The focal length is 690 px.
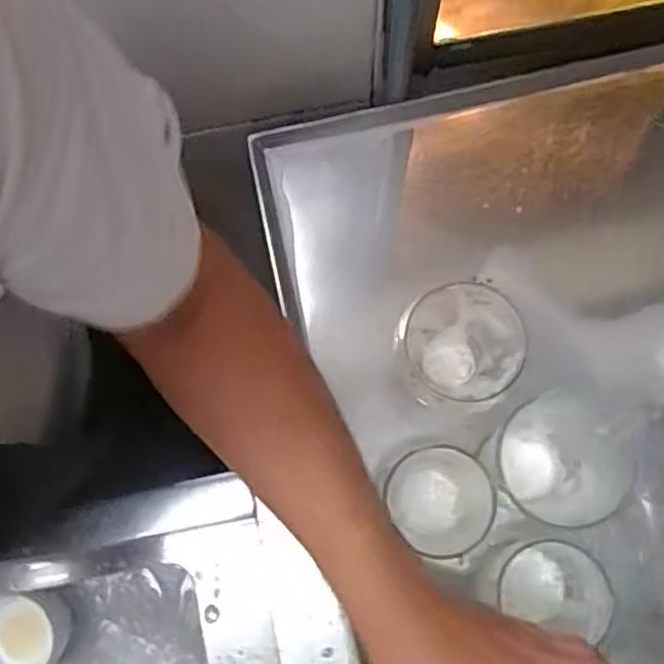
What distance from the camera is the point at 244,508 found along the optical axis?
56.9 centimetres

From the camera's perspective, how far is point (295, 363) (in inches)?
16.58

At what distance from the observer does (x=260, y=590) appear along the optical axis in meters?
0.594

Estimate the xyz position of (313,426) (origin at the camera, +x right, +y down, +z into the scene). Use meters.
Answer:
(-0.011, 0.056, 0.412)

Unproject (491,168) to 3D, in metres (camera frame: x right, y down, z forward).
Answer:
(0.147, -0.151, 0.639)

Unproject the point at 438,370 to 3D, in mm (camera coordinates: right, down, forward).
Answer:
(87, 31, 566)

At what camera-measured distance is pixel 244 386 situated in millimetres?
408

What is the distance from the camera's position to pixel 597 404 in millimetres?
558

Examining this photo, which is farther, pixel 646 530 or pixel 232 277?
pixel 646 530

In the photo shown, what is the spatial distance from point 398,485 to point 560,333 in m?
0.188

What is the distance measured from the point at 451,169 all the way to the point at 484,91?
8.0 cm

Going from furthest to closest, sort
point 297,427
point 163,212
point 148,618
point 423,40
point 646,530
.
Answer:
point 148,618
point 423,40
point 646,530
point 297,427
point 163,212

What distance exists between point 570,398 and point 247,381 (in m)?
0.279

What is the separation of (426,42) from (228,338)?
0.366 meters

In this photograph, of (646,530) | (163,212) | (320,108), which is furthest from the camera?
(320,108)

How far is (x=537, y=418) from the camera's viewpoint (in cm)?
52.5

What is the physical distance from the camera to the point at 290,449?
40.4 centimetres

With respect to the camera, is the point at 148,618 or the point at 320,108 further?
the point at 148,618

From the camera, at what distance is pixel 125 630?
92.6cm

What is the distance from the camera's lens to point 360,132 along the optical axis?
0.639m

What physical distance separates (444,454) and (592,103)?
1.205ft

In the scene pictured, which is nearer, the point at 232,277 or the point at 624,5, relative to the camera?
the point at 232,277

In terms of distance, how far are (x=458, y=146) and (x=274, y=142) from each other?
0.172 metres
